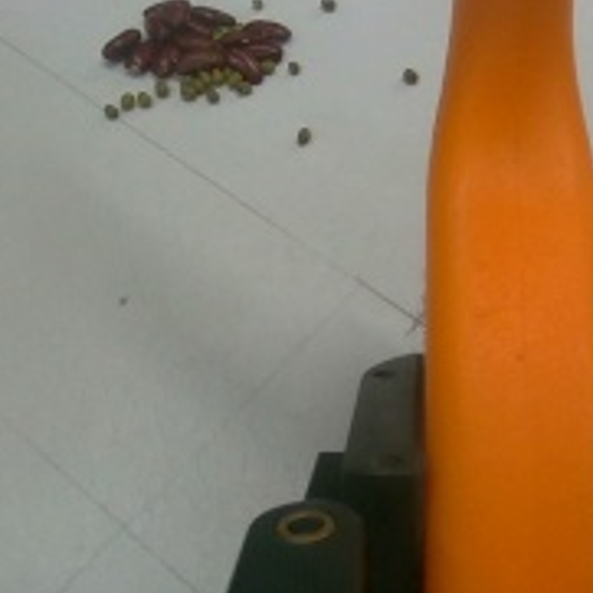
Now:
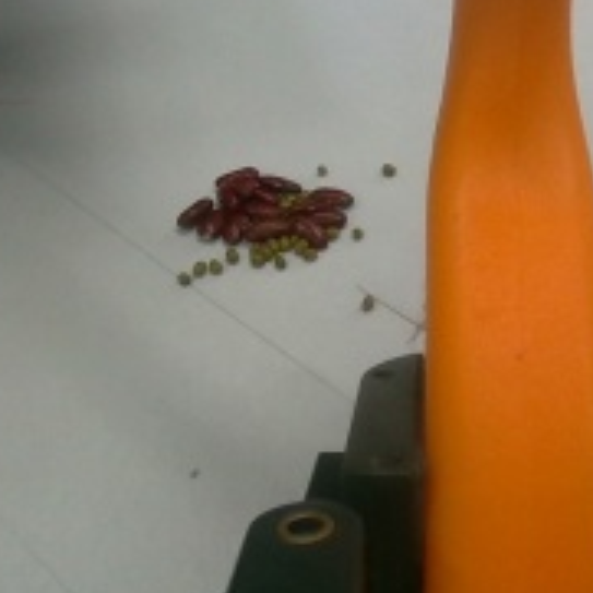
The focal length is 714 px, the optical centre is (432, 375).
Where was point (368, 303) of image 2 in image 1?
[304, 136]
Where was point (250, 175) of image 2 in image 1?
[181, 5]
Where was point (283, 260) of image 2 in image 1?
[216, 93]
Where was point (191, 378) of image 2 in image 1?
[121, 210]
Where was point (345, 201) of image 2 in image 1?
[282, 34]
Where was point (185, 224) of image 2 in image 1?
[111, 56]
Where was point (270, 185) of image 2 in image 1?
[201, 16]
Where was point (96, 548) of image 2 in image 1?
[26, 373]
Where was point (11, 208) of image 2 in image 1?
out of view
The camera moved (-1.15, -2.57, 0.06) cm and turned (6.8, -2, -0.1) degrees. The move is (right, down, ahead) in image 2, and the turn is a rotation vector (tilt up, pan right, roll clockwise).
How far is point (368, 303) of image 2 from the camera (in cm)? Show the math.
Same point in image 1: (304, 136)
Lens distortion: small
Corrected for the turn = (304, 136) rotated by (-6.8, 2, 0.1) degrees = (334, 228)
Parallax in y = 228 − 303 = -75 px
Pixels from centre = 228 − 375 = -147 px
Depth = (focal length × move down − pixels from centre × move ahead) ÷ parallax = (714 × (-2.57) − (-147) × 0.06) ÷ (-75) = (-1834.98 − (-8.82)) ÷ (-75) = -1826.16 ÷ (-75) = 24.3 cm
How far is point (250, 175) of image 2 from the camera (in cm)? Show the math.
Same point in image 1: (181, 5)
Lens distortion: small
Corrected for the turn = (181, 5) rotated by (-6.8, 2, 0.1) degrees = (221, 110)
Parallax in y = 110 − 175 = -65 px
Pixels from centre = 110 − 375 = -265 px
Depth = (focal length × move down − pixels from centre × move ahead) ÷ parallax = (714 × (-2.57) − (-265) × 0.06) ÷ (-65) = (-1834.98 − (-15.9)) ÷ (-65) = -1819.08 ÷ (-65) = 28.0 cm
